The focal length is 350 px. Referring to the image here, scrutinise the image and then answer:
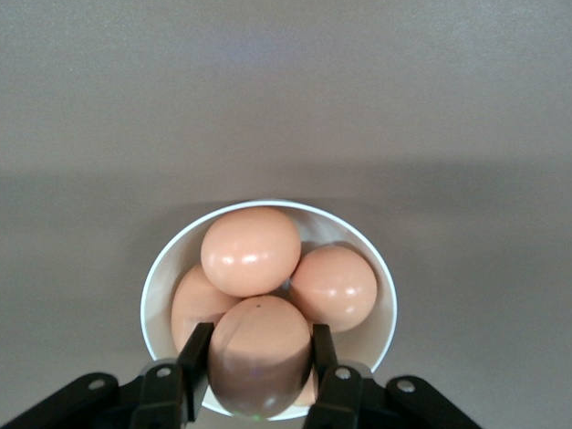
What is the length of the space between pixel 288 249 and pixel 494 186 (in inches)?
4.85

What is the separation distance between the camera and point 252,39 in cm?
16.6

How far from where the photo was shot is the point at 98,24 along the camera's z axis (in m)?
0.16

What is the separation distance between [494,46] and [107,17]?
185 millimetres

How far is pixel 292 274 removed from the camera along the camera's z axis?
0.17 m

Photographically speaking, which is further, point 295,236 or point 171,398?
point 295,236

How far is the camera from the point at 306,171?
186mm

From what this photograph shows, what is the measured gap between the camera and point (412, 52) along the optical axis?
0.560 ft

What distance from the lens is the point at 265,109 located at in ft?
0.58

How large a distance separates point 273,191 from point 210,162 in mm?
36

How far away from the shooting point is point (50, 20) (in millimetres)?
161

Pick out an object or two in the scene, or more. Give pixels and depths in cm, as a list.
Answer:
- brown egg [259,350]: 13.1 cm
- bowl [168,268]: 16.8 cm

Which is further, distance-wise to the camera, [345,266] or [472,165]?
[472,165]

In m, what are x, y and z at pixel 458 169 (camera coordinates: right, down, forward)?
(0.093, -0.024, 0.189)

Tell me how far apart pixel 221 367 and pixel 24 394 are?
0.590ft

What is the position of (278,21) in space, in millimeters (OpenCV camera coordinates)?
(-3, -90, 164)

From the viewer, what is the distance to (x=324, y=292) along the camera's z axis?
159mm
